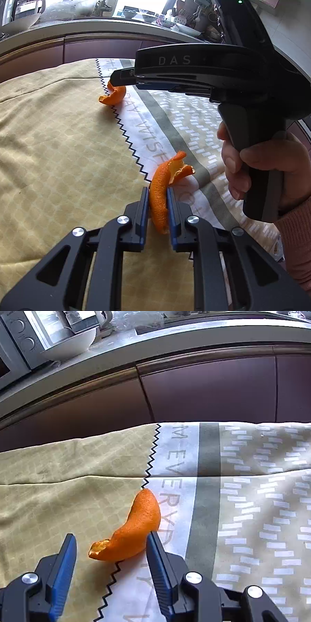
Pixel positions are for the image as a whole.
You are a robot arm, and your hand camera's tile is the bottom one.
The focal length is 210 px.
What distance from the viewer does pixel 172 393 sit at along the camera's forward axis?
45.6cm

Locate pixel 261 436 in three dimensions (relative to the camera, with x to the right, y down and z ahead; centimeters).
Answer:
(11.0, -3.2, 19.9)

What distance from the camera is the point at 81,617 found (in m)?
0.119

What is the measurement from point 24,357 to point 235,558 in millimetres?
735

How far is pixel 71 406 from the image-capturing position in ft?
1.495

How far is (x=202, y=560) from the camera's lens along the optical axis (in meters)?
0.139

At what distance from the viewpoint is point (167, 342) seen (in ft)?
1.260

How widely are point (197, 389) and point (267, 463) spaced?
1.030 feet

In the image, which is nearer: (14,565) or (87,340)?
(14,565)

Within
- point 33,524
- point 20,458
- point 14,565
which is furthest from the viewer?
point 20,458

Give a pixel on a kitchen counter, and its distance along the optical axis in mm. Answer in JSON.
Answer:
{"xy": [178, 334], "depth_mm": 375}

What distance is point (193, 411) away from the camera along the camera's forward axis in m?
0.485

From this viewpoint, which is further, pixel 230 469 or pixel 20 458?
pixel 20 458

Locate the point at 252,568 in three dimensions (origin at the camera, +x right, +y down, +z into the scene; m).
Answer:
(0.071, 0.067, 0.125)

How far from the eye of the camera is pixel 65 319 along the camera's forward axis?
0.711 metres

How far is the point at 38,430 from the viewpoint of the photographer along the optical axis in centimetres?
48.5

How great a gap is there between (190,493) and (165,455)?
55 mm

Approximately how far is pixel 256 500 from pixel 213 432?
0.292 feet
